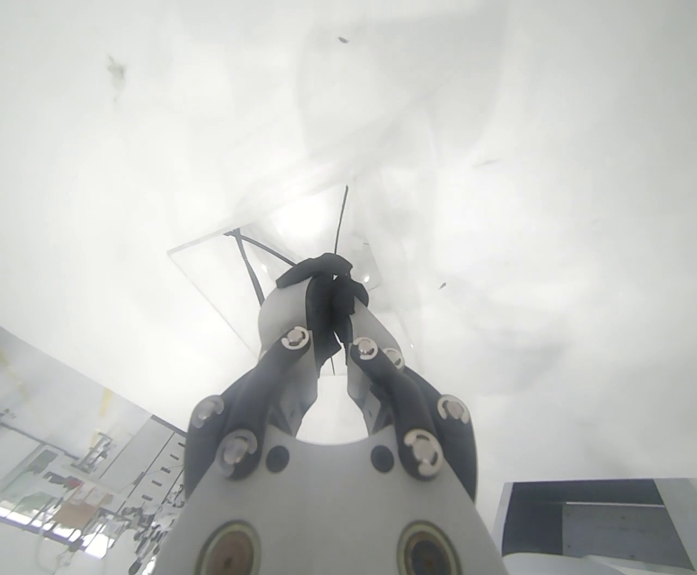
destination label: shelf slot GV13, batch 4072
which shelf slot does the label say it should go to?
slot GV13

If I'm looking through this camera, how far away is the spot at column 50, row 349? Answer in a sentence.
I'd say 38.4 cm.

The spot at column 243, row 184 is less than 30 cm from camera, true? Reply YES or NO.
YES.

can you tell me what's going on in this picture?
a robot gripper with dark fingertips is reaching down to a white surface with a clear, flat piece and some thin black strips on it, with a cluttered room off to the lower left.

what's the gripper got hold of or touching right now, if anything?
looks like a thin black strip

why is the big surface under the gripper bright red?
it isn't red, the surface is white.

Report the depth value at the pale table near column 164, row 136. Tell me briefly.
12.7 cm.

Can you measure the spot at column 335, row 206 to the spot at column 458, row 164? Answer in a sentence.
My estimate is 5.7 cm.

